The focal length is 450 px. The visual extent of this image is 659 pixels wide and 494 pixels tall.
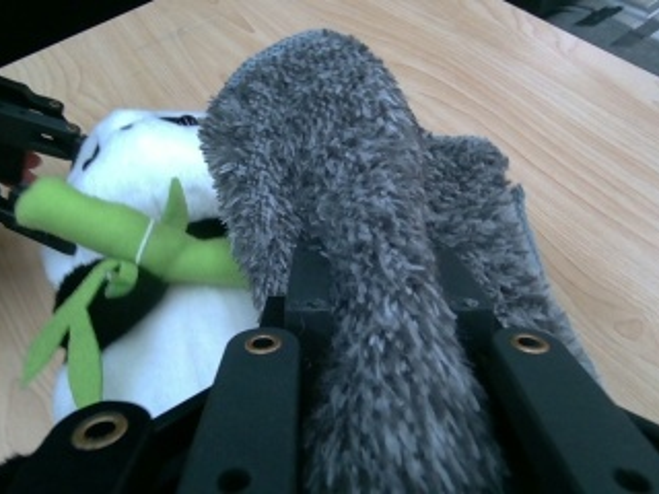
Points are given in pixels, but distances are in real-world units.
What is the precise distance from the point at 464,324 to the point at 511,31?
380 millimetres

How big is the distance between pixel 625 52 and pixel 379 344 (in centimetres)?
163.6

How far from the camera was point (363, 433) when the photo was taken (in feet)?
0.219

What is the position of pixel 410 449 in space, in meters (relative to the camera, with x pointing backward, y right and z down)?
(-0.064, 0.012, 0.029)

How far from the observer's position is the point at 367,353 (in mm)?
74

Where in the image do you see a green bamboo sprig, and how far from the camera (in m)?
[128, 241], 0.140 m

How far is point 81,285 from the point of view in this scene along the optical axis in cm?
14.4

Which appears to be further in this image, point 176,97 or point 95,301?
point 176,97

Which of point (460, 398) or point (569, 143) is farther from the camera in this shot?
point (569, 143)

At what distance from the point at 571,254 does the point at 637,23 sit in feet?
5.148

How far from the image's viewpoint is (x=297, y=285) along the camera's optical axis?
0.284ft

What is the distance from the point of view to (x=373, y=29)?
0.397 metres

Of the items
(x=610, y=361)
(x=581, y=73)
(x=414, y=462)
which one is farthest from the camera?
(x=581, y=73)

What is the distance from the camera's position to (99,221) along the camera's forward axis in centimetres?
13.9

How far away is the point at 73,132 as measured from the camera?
244 mm

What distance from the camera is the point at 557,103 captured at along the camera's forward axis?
326 mm

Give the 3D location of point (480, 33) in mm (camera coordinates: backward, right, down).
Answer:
(-380, 130, -182)

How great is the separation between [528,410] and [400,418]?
1.8cm
